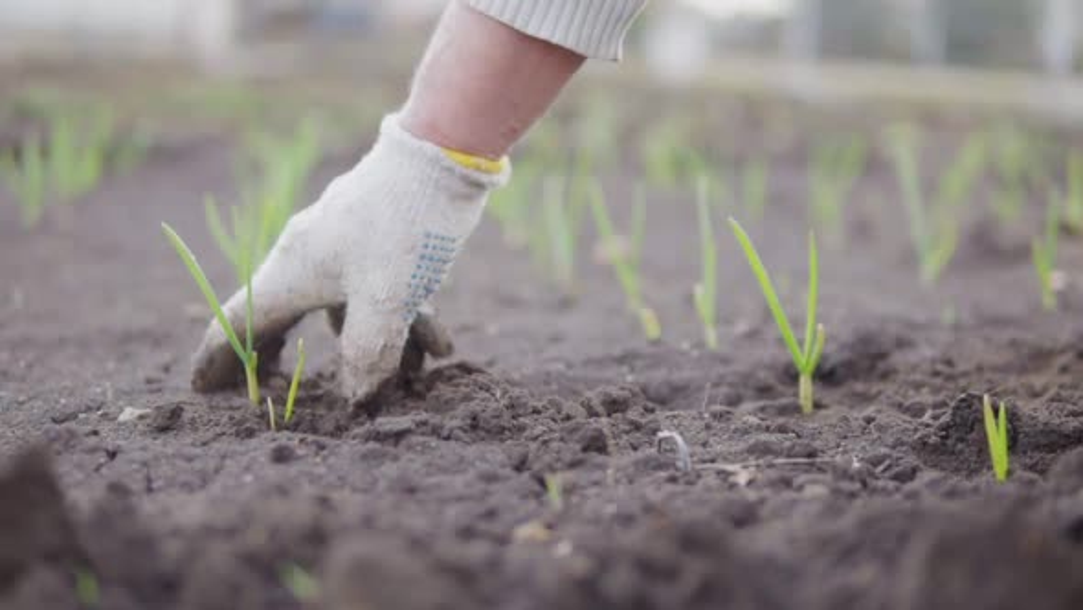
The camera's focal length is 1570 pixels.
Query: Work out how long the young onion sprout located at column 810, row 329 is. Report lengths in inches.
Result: ~4.1 in
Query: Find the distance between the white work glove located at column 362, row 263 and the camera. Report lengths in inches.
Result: ~30.0 in
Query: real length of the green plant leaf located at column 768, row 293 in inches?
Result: ~3.1 in
